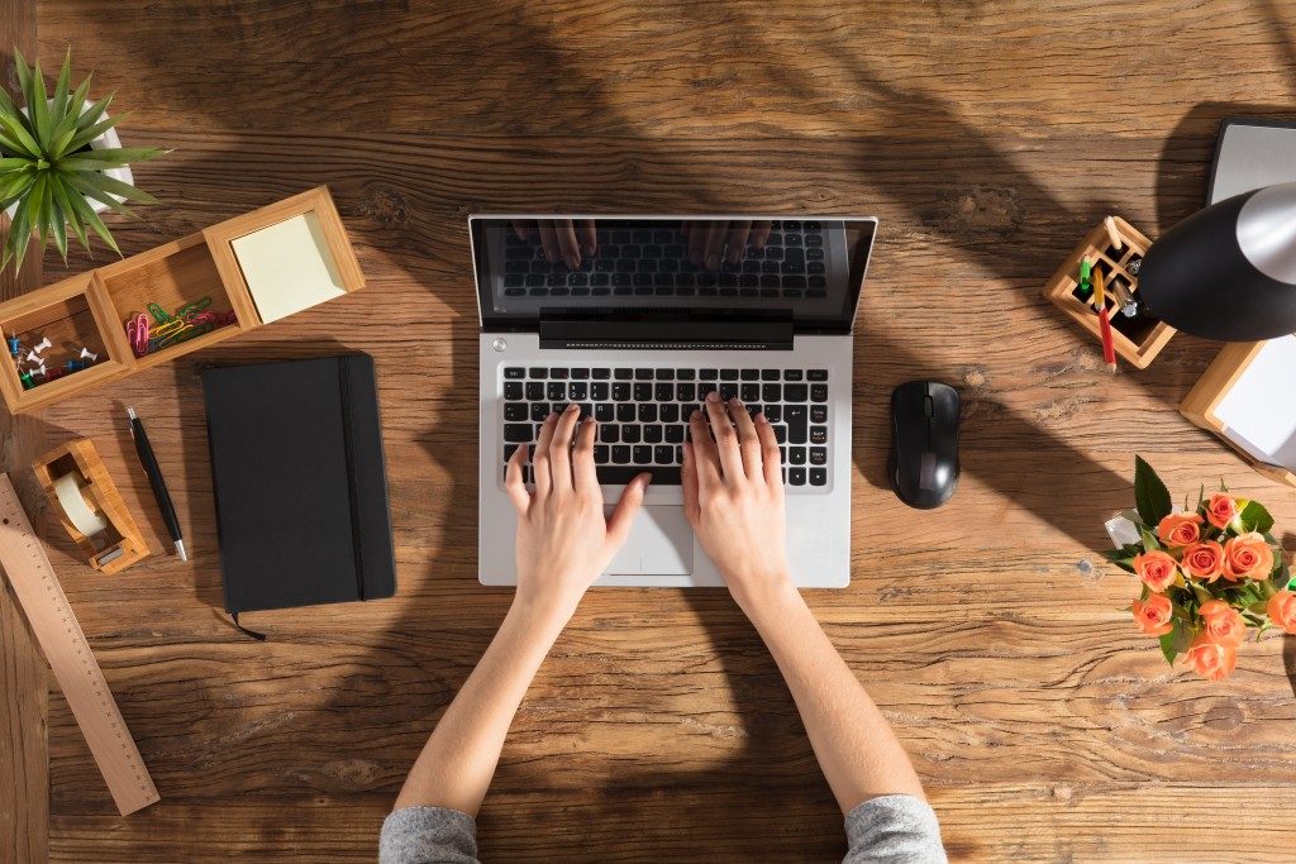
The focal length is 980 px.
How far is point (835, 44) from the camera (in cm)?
86.9
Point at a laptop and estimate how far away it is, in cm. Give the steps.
Pixel: (666, 370)
Edge pixels: (480, 338), (849, 396)
Apparent size = sqrt((849 - 480)^2 + (396 - 338)^2) = 374 px
Real size ≈ 31.9 cm
Distance from the camera = focal length * real size / apparent size = 980 * 31.9 / 374 = 83.6 cm
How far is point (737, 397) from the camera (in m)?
0.844
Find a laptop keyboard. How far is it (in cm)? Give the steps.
Pixel: (666, 415)
Edge pixels: (505, 407), (827, 420)
Apparent size = sqrt((827 - 505)^2 + (420 - 407)^2) = 322 px
Real size ≈ 27.7 cm
Distance from the camera = focal length * real size / apparent size = 980 * 27.7 / 322 = 84.3 cm
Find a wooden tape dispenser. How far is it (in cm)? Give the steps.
Pixel: (91, 505)
Edge pixels: (56, 449), (127, 566)
Apparent size = sqrt((127 - 56)^2 + (566 - 449)^2) = 137 px
Real size ≈ 11.5 cm
Distance from the camera = focal length * real size / apparent size = 980 * 11.5 / 137 = 82.3 cm
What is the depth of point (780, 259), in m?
0.781
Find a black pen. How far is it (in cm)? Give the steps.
Pixel: (156, 482)
Edge pixels: (129, 409), (185, 559)
Apparent size = sqrt((185 - 129)^2 + (559 - 409)^2) = 160 px
Real size ≈ 13.9 cm
Distance from the camera = focal length * real size / apparent size = 980 * 13.9 / 160 = 85.1 cm
